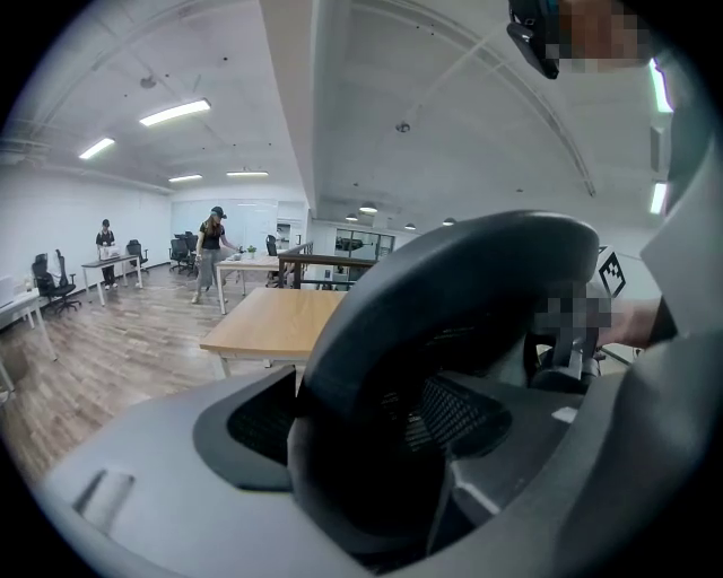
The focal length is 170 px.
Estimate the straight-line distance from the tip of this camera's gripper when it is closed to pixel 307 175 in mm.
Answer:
3057

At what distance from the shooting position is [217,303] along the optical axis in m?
2.52

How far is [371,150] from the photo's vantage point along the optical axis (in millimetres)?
3269

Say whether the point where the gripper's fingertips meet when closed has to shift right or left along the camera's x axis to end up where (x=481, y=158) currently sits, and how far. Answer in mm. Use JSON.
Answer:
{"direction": "right", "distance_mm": 2605}

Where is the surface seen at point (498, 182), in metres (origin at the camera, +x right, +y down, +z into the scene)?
(3.643, -2.811, 3.395)

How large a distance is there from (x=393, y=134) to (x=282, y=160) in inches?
146.28

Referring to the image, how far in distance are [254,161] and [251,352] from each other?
20.532ft

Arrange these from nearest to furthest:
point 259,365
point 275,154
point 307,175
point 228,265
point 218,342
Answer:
1. point 218,342
2. point 259,365
3. point 228,265
4. point 307,175
5. point 275,154

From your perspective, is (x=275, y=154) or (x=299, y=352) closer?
(x=299, y=352)

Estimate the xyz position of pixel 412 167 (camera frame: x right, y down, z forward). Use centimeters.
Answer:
(131.5, -310.3, 378.6)

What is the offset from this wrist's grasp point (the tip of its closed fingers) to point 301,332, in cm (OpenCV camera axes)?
(-29.3, 15.8, 65.2)

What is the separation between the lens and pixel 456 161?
315.3 centimetres

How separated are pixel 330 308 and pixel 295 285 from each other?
633mm

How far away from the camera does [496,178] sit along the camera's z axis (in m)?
3.29

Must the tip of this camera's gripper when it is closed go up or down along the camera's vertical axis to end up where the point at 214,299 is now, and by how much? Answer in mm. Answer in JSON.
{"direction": "down", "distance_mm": 177}

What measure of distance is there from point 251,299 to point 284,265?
1.734 feet

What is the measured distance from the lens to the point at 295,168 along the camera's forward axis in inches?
183.81

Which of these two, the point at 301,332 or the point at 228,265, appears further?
the point at 228,265

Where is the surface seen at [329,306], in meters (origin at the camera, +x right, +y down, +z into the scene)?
(-0.215, 0.125, 1.108)

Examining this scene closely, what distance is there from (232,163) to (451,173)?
6514 mm

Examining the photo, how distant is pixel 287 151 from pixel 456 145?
4.44 meters

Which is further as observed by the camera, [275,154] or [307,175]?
[275,154]

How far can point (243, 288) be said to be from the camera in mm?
3036

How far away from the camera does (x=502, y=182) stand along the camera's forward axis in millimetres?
3341

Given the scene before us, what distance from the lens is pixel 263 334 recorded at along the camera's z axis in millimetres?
688

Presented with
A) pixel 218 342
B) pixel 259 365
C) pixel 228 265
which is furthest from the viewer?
pixel 228 265

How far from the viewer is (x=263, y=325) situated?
0.76 metres
